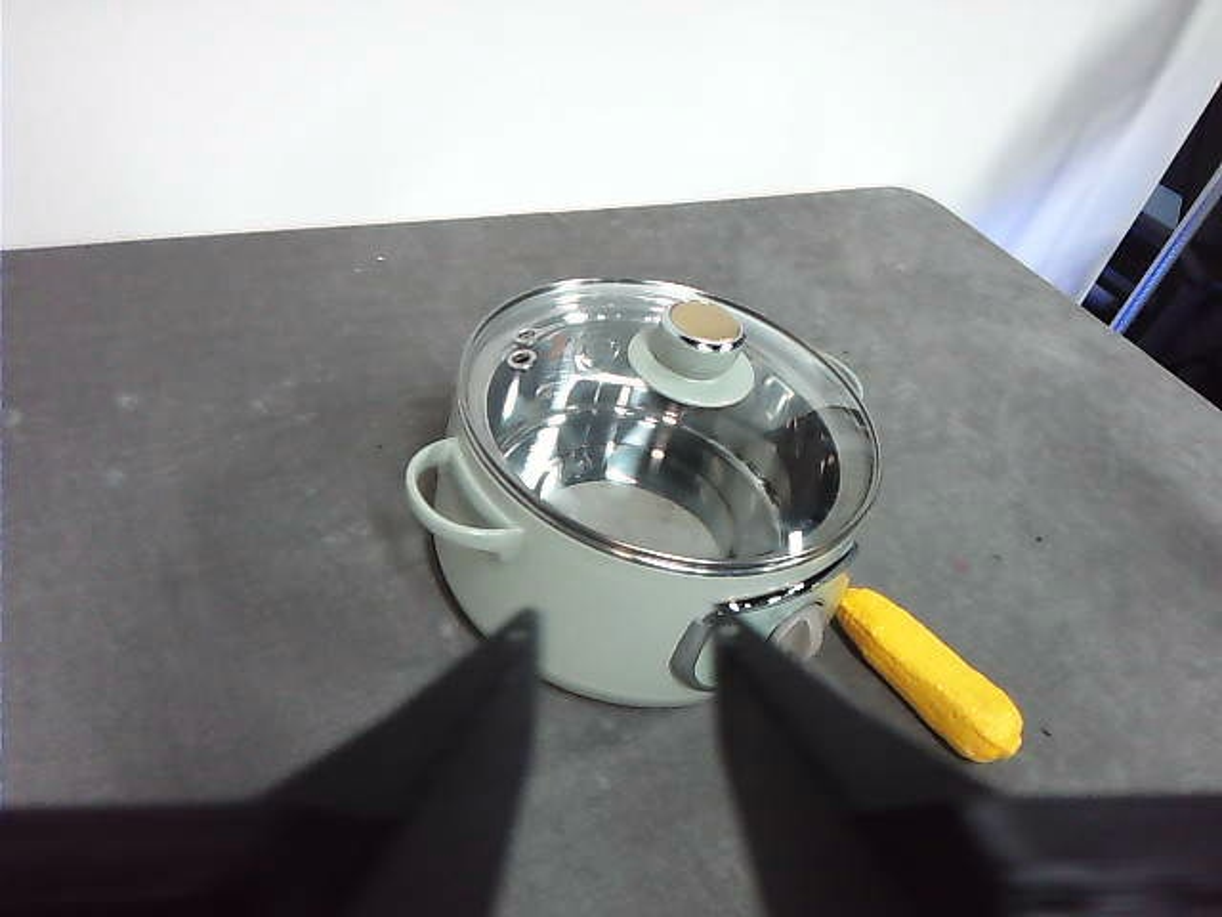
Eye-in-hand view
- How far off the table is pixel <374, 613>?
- 0.0 cm
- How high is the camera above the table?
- 43.1 cm
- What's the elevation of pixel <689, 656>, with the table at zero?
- 7.7 cm
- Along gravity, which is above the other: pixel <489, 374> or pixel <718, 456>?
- pixel <489, 374>
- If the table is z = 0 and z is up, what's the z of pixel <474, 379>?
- 13.6 cm
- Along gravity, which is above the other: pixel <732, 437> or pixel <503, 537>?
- pixel <503, 537>
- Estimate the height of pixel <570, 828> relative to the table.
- 0.0 cm
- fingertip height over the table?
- 32.3 cm
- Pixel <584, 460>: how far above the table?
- 3.2 cm
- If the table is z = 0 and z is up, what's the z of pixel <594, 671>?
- 4.6 cm
